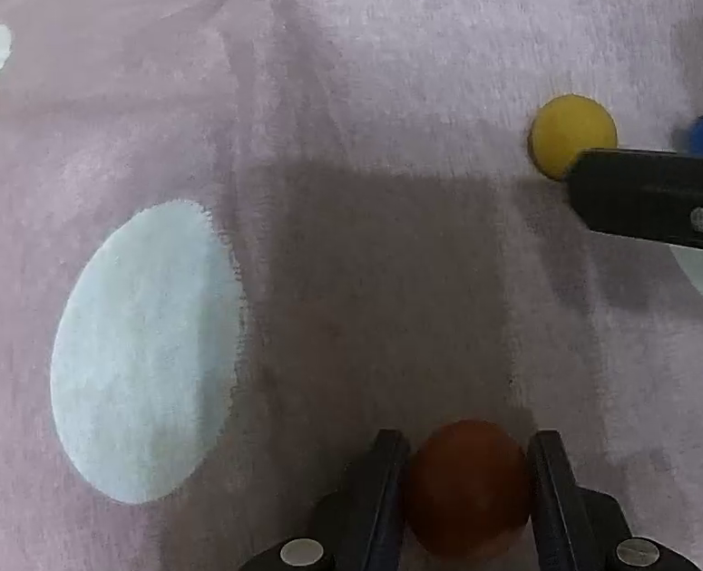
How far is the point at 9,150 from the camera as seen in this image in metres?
0.17

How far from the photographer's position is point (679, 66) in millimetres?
167

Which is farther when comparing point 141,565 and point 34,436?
point 34,436

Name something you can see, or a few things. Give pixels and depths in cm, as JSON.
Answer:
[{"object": "red fruit", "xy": [465, 499], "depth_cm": 10.2}, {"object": "pink dotted cloth", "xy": [382, 246], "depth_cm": 14.7}]

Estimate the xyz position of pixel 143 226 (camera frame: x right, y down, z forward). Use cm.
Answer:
(-5.4, -1.5, 13.6)

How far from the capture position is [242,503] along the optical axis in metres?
0.10

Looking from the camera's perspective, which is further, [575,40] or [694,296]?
[575,40]

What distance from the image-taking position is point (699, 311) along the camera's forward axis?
0.14 meters

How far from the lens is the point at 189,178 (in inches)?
5.31

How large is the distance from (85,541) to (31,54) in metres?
0.20

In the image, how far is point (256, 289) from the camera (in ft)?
0.37

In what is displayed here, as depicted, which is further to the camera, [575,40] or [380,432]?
[575,40]

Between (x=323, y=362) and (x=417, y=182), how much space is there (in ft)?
0.21

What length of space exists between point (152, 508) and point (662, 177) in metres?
0.12

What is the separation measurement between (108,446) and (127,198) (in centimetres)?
6.5

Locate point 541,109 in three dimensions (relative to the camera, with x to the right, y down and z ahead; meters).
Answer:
(0.055, -0.053, 0.154)

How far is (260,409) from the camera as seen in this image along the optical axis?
106mm

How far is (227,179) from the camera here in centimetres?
12.9
